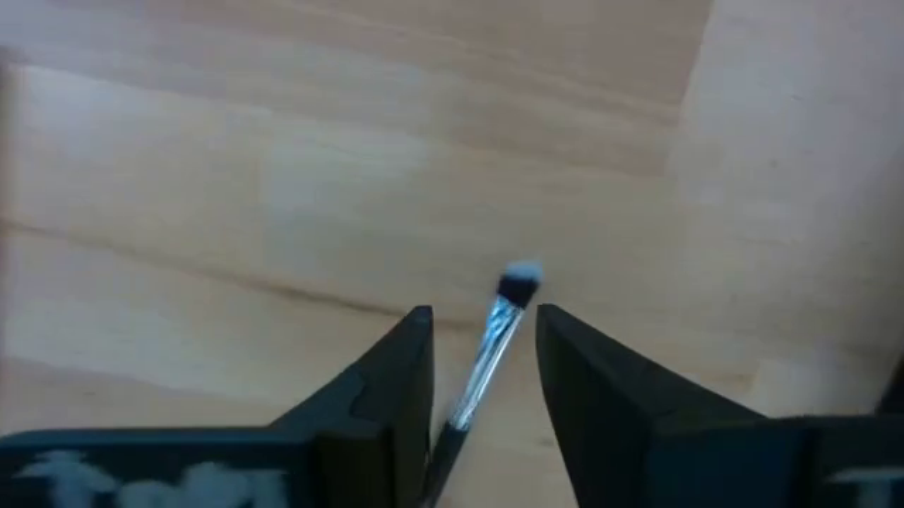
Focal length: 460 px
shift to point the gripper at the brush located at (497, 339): 0.2 inches to the right, 0.8 inches down
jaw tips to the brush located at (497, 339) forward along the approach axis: 1.1 inches
